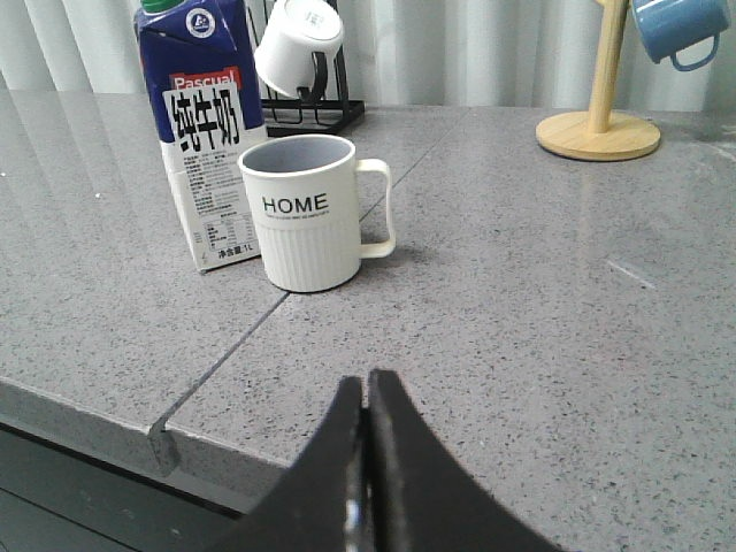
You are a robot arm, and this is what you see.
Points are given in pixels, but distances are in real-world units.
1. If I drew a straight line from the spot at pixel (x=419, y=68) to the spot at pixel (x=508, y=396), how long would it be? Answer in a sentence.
As the crow flies, the spot at pixel (x=419, y=68) to the spot at pixel (x=508, y=396) is 59.9 centimetres.
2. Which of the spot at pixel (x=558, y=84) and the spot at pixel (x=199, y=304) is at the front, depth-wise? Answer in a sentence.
Comparing the spot at pixel (x=558, y=84) and the spot at pixel (x=199, y=304), the smaller distance from the camera belongs to the spot at pixel (x=199, y=304).
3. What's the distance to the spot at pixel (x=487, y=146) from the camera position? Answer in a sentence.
Looking through the camera, the spot at pixel (x=487, y=146) is about 65.1 centimetres away.
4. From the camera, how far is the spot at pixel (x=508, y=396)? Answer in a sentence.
Measured from the camera, the spot at pixel (x=508, y=396) is 31.5 centimetres away.
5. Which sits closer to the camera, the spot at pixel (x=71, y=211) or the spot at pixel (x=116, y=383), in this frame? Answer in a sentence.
Of the spot at pixel (x=71, y=211) and the spot at pixel (x=116, y=383), the lower depth value goes to the spot at pixel (x=116, y=383).
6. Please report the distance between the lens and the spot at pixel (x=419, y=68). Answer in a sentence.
Looking through the camera, the spot at pixel (x=419, y=68) is about 80.3 centimetres away.
